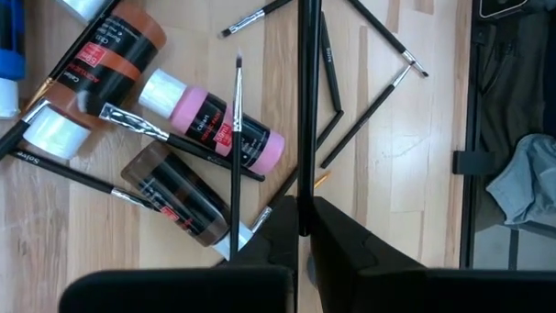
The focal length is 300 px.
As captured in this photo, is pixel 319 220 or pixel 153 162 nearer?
pixel 319 220

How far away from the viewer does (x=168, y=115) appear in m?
0.190

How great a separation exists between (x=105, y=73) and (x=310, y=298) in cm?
23.3

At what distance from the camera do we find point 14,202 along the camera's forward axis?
0.184 meters

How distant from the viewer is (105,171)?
0.201 metres

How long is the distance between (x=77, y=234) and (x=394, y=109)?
27.8cm

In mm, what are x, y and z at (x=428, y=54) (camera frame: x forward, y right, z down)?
(297, 151, -102)

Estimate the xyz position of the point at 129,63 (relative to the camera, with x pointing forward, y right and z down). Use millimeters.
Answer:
(178, -89, -56)

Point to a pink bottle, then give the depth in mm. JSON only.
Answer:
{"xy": [213, 128], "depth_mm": 194}

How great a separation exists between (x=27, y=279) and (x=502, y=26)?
1.488ft

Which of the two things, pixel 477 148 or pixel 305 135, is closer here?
pixel 305 135

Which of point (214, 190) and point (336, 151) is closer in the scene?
point (214, 190)

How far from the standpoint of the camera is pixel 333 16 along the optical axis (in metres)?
0.258

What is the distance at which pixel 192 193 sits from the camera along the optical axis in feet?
0.638

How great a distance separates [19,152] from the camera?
180mm

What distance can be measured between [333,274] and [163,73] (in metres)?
0.168

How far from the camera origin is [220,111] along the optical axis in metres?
0.197

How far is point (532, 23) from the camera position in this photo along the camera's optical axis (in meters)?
0.601
